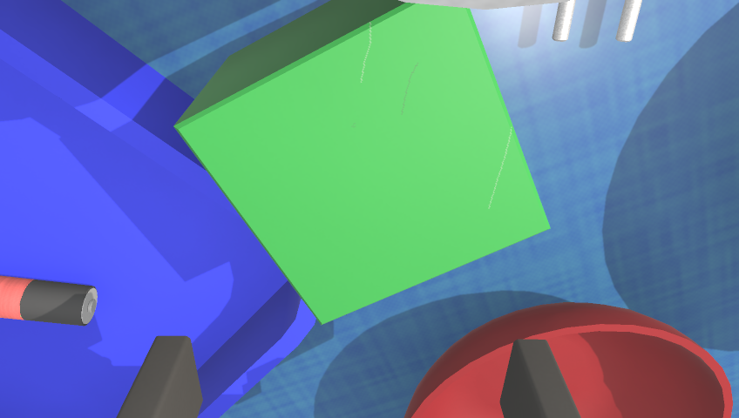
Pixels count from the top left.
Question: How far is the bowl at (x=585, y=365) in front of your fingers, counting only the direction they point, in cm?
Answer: 6.2

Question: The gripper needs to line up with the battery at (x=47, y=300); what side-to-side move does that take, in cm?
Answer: left: 10.6

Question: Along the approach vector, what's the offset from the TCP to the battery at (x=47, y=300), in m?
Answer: 0.043

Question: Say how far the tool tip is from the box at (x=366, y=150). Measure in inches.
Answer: 2.4

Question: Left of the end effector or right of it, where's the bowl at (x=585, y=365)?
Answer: right

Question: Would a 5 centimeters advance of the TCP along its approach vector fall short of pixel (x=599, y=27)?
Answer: Yes.

